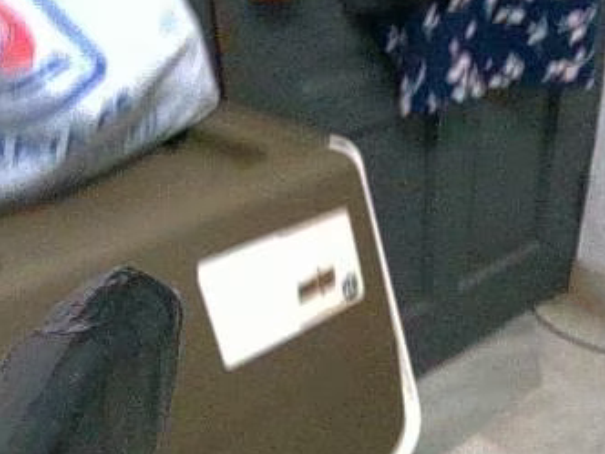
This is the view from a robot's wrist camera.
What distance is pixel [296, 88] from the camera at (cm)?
Approx. 95.6 cm.
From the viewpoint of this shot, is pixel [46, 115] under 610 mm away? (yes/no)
Yes.
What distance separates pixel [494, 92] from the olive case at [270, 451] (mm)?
Approx. 929 mm.
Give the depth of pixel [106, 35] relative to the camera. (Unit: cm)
Approx. 43.2 cm.
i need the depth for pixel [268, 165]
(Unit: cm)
Approx. 43.9 cm.
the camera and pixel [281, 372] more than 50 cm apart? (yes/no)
No.
